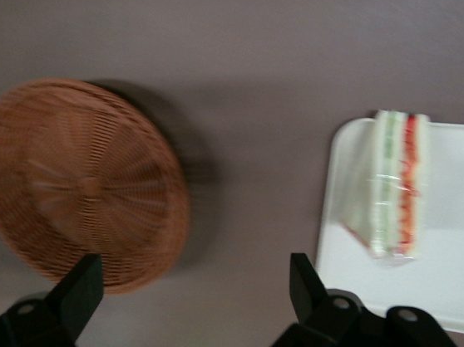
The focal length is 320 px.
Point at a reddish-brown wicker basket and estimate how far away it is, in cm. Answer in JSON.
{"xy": [71, 182], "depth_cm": 45.3}
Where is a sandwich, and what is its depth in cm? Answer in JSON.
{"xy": [395, 185], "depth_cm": 34.8}
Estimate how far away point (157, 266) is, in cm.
40.8
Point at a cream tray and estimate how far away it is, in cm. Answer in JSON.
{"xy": [453, 273], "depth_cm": 38.8}
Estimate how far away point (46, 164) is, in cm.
45.2
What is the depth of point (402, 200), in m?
0.341
